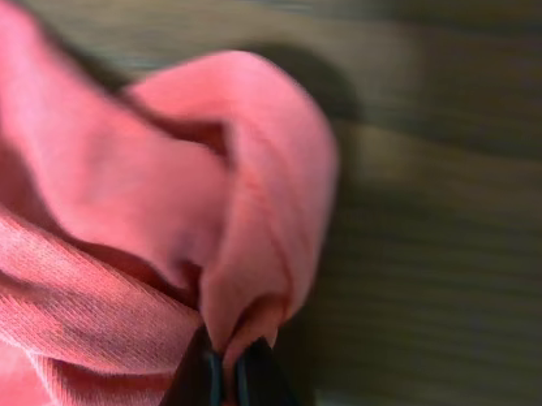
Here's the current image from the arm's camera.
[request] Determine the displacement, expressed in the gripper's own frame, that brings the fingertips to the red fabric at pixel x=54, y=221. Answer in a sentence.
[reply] Go 4.4 centimeters left, 2.2 centimeters up and 2.5 centimeters forward.
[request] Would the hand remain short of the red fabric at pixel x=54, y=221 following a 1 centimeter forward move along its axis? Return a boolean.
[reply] True
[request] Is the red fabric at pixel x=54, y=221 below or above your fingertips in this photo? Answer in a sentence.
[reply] The red fabric at pixel x=54, y=221 appears above the fingertips in the photo.
